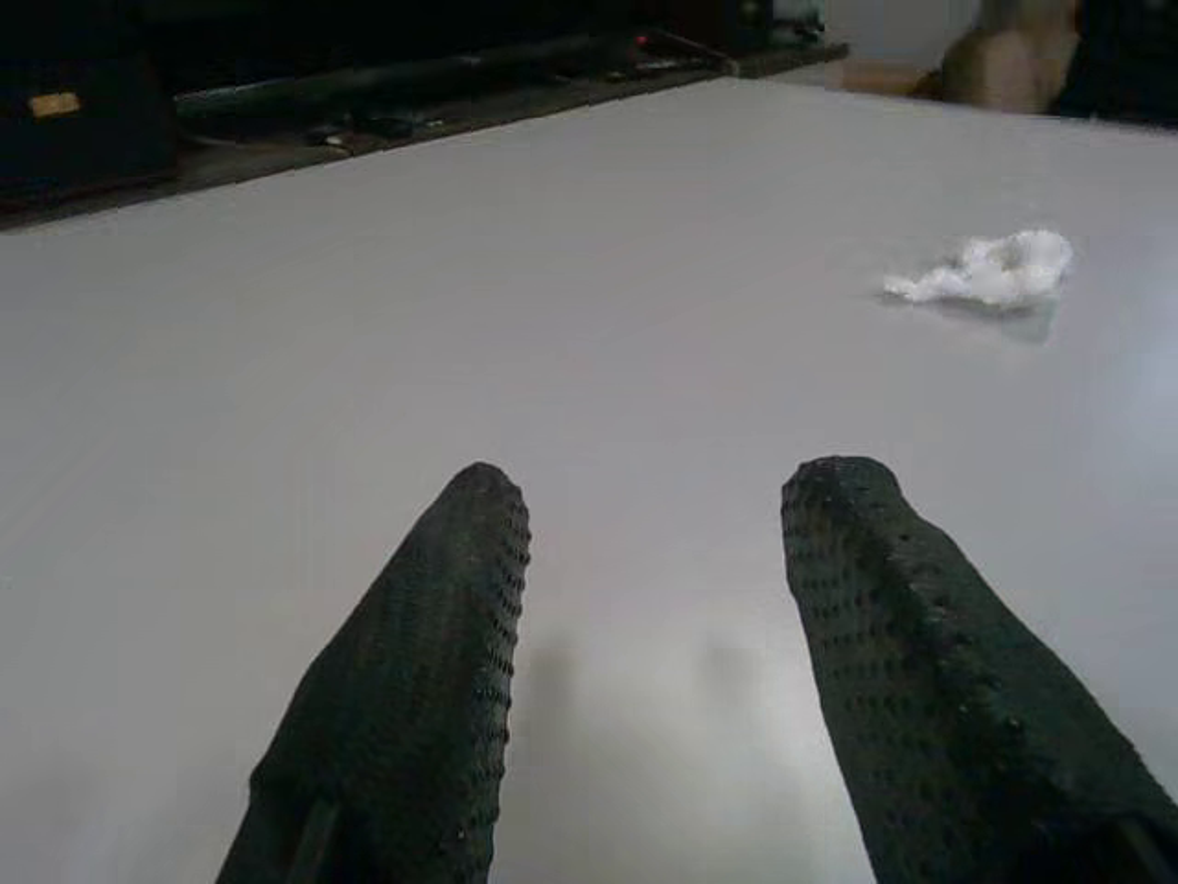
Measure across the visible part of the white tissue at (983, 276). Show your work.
Real size ≈ 9.0 cm
Endpoints: (888, 292), (1070, 262)
Apparent size = sqrt((1070 - 888)^2 + (292 - 262)^2) = 184 px
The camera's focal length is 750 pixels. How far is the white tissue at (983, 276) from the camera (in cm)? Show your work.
Distance from the camera = focal length * real size / apparent size = 750 * 9.0 / 184 = 36.7 cm
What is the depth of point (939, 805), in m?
0.062
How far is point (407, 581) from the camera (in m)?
0.073
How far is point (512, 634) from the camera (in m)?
0.090
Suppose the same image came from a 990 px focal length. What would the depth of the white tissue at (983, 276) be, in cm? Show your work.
Distance from the camera = focal length * real size / apparent size = 990 * 9.0 / 184 = 48.4 cm
